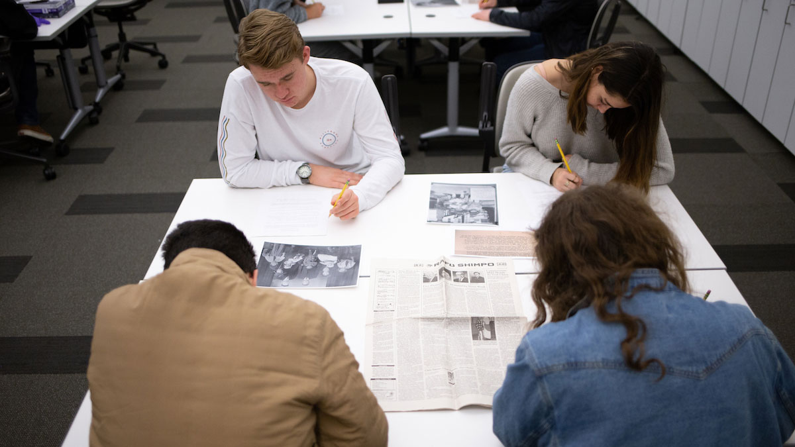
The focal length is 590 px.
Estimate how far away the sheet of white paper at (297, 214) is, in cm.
167.1
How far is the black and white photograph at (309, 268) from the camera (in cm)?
146.6
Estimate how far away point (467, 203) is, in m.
1.70
